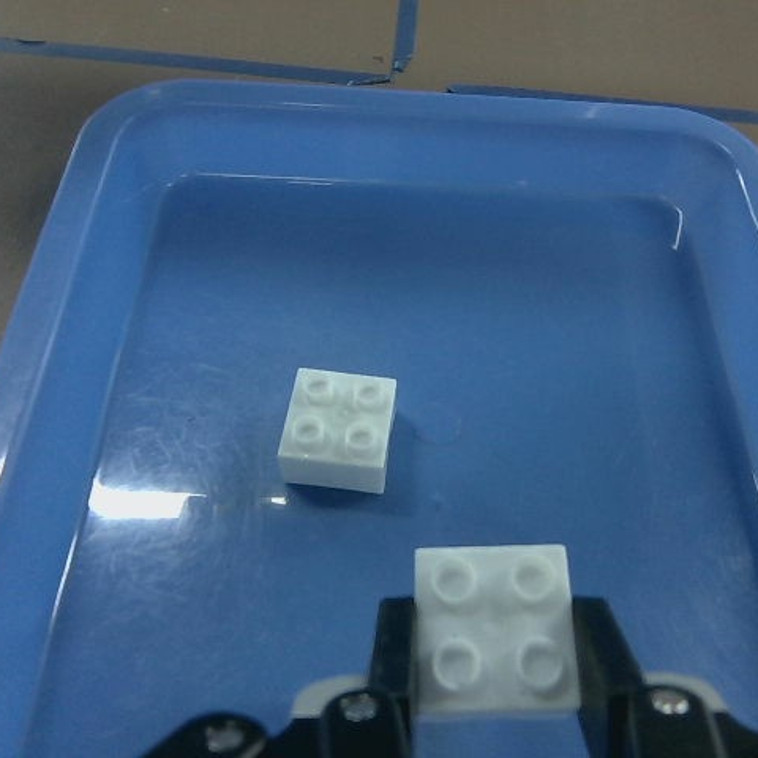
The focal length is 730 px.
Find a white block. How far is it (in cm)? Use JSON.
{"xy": [335, 435], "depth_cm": 22.4}
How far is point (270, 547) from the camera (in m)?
0.224
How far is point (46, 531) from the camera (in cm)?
21.5
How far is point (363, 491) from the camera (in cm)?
23.5
